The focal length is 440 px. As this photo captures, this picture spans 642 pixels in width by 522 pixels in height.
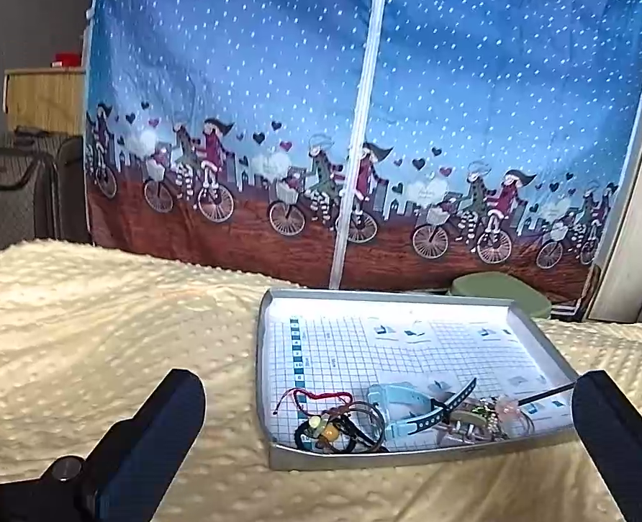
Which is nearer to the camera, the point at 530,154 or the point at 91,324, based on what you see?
the point at 91,324

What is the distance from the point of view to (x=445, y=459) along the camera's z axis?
0.360 meters

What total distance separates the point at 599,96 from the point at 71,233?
1565 millimetres

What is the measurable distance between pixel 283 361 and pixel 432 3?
0.844 metres

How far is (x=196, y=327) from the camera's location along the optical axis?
1.561 ft

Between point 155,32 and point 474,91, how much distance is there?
798 mm

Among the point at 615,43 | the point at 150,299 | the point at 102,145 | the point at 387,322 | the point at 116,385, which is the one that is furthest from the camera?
the point at 102,145

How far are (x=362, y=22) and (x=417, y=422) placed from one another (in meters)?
0.868

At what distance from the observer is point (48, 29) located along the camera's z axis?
6.404 feet

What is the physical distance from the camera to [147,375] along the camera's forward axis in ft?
1.283

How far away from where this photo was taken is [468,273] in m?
1.142

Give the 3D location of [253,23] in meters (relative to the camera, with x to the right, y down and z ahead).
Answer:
(-0.175, -0.552, 0.930)

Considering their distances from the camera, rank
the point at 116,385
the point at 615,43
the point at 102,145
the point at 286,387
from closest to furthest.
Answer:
the point at 116,385
the point at 286,387
the point at 615,43
the point at 102,145

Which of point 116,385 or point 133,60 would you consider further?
point 133,60

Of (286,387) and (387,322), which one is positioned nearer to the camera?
(286,387)

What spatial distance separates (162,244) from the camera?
1.199 m

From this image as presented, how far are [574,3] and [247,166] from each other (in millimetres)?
921

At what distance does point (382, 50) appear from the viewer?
926 mm

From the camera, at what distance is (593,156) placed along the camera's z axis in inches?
38.89

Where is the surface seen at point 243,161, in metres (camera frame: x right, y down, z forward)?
(-0.193, -0.239, 1.055)

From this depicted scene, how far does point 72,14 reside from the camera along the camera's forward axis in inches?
77.60

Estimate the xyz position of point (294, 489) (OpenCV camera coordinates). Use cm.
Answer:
(-2.6, 18.3, 32.3)

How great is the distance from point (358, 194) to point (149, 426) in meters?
0.993
